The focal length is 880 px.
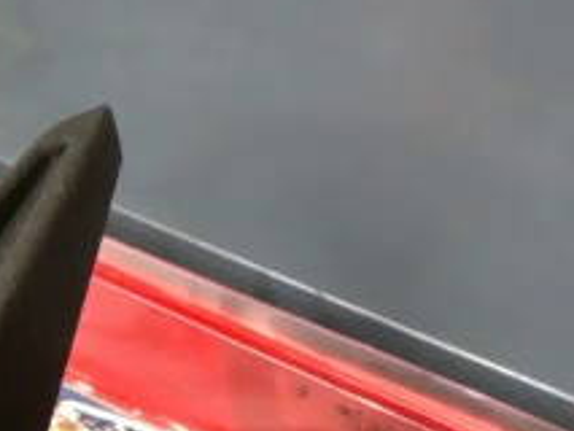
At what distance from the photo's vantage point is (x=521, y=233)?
0.604ft

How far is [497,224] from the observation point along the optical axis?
7.31 inches

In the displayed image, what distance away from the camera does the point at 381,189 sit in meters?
0.194

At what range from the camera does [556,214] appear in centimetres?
18.6

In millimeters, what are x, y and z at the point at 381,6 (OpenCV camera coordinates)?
(25, -55, 229)

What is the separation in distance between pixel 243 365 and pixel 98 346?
0.042 meters

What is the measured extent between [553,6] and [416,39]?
0.038m

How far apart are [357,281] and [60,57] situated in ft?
0.327

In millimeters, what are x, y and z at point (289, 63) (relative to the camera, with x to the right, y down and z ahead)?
(1, -38, 219)

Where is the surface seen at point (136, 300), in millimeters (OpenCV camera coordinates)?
(-31, 17, 191)

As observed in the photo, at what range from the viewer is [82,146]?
0.113 m

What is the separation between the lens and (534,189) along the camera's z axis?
190 mm

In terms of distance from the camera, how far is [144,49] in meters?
0.227

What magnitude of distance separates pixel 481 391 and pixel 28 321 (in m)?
0.096

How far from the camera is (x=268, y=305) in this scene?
17.6cm

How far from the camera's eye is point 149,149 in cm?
20.7

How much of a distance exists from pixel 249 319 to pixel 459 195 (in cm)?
5.3

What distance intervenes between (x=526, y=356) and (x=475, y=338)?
0.034 feet
